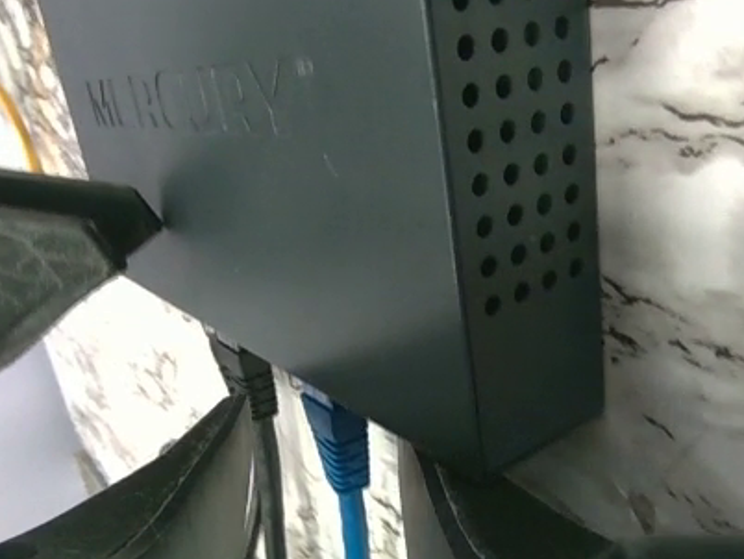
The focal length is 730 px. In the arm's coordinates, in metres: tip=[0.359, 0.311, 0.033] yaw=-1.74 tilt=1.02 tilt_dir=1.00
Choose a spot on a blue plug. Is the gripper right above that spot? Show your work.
Blue plug: at (334, 432)
Going straight down, the gripper lands at: (323, 412)
Offset right in the image ~ 0.004 m
Offset up in the image ~ -0.002 m
Image right, in the arm's axes = (cos(yaw), sin(yaw)) = (cos(-1.74), sin(-1.74)) = (-0.168, -0.986)
Image up, in the arm's axes = (-sin(yaw), cos(yaw)) = (0.986, -0.168)
Move = offset right * image right + offset up * image up = 0.004 * (-0.168, -0.986) + (-0.002) * (0.986, -0.168) = (-0.003, -0.004) m
Target = tip + move = (0.359, 0.311) + (-0.003, -0.004) = (0.356, 0.307) m
Distance to move = sqrt((-0.003)**2 + (-0.004)**2) = 0.005 m
Lined up (within 0.02 m)? 0.005 < 0.02, so yes
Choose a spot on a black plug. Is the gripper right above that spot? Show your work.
Black plug: at (248, 378)
Going straight down, the gripper lands at: (323, 412)
Offset right in the image ~ -0.041 m
Offset up in the image ~ -0.016 m, ignoring height (the point only appears above the landing spot because of the viewpoint)
Image right, in the arm's axes = (cos(yaw), sin(yaw)) = (cos(-1.74), sin(-1.74)) = (-0.168, -0.986)
Image up, in the arm's axes = (-sin(yaw), cos(yaw)) = (0.986, -0.168)
Move = offset right * image right + offset up * image up = -0.041 * (-0.168, -0.986) + (-0.016) * (0.986, -0.168) = (-0.009, 0.043) m
Target = tip + move = (0.359, 0.311) + (-0.009, 0.043) = (0.350, 0.354) m
Distance to move = sqrt((-0.009)**2 + 0.043**2) = 0.044 m
Lined up (within 0.02 m)? 0.044 >= 0.02, so no
